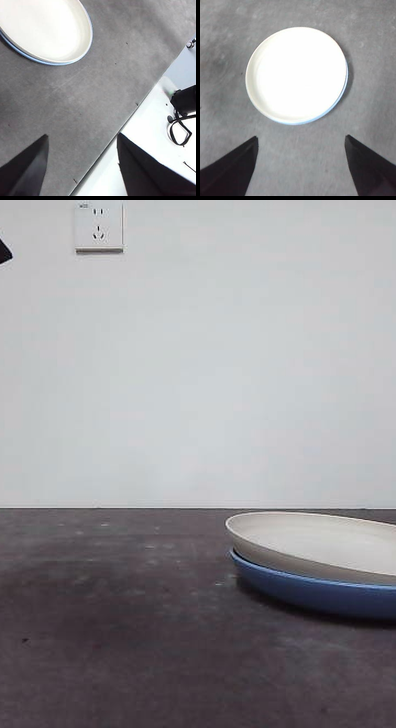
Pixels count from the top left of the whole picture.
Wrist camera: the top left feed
Along the approach direction, how far must the gripper still advance to reach the blue plate at <21, 53> in cm?

To be level with the blue plate at <21, 53>, the gripper must still advance 23.5 cm.

In the tool frame, where vertically is the white plate at <40, 23> compared with the gripper's line of pointing in cm?

The gripper's vertical error to the white plate at <40, 23>, expressed in its own frame, is 6.1 cm up.

In which direction and by how much should the end effector translate sideways to align with the blue plate at <21, 53> in cm?

The left/right gap between the gripper fingers and the blue plate at <21, 53> measures 10.6 cm left.

